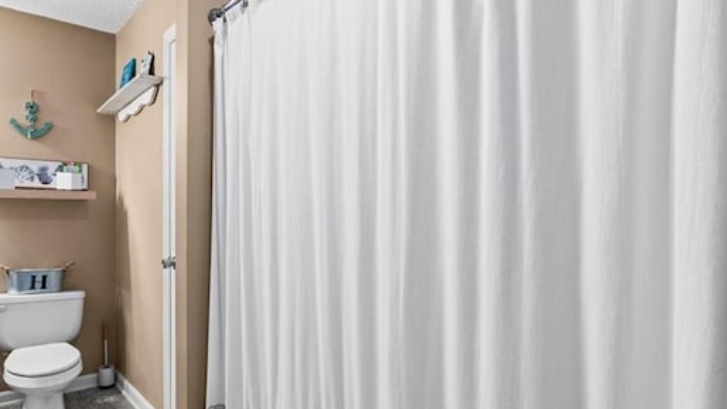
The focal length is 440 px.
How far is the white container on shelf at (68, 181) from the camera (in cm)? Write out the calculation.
Endpoints: (54, 181), (85, 182)
True span ~ 21.8 cm
Span in pixels = sqrt((85 - 54)**2 + (182 - 181)**2) = 31 px
Distance from the camera = focal length * true span / span in pixels = 440 * 21.8 / 31 = 309.4 cm
